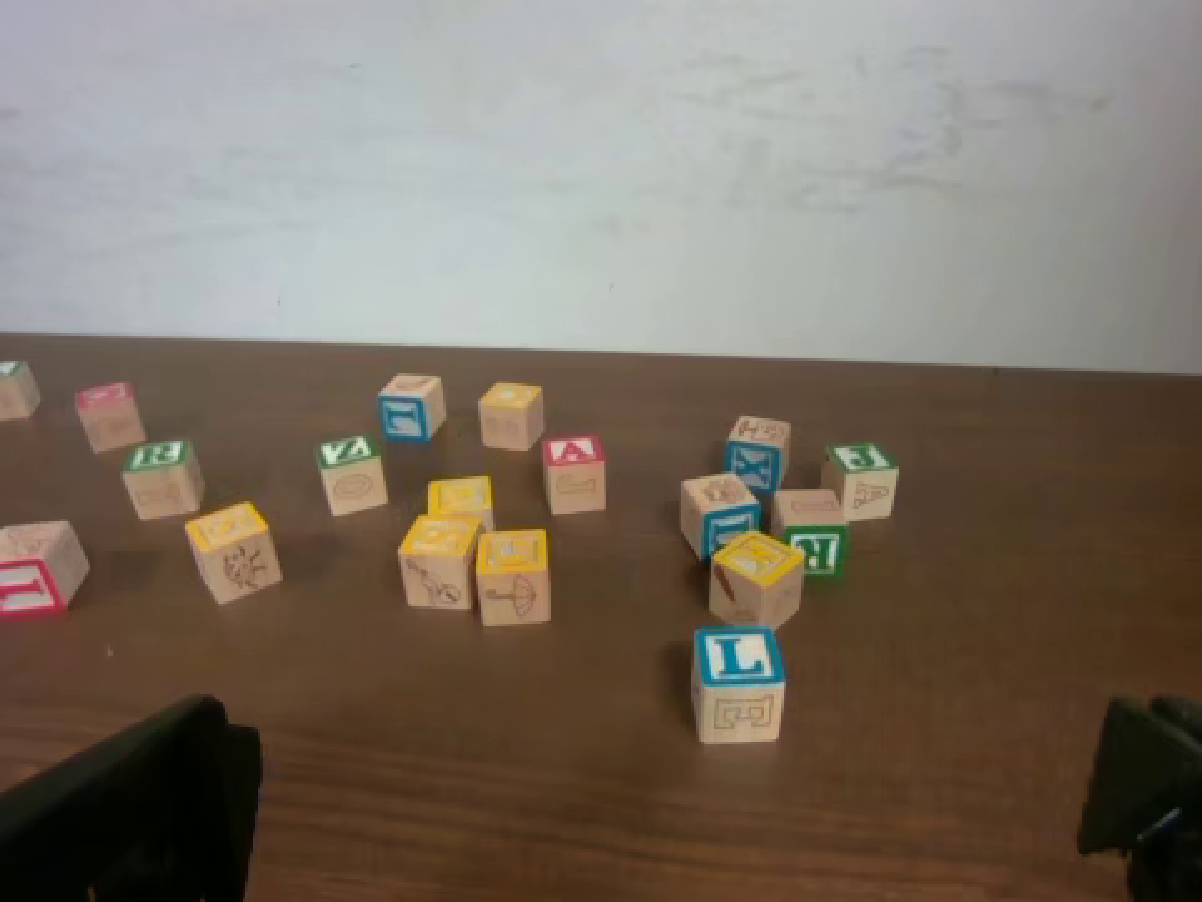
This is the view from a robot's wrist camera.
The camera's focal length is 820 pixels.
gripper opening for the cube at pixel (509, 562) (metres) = 0.030
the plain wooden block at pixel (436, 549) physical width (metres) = 0.033
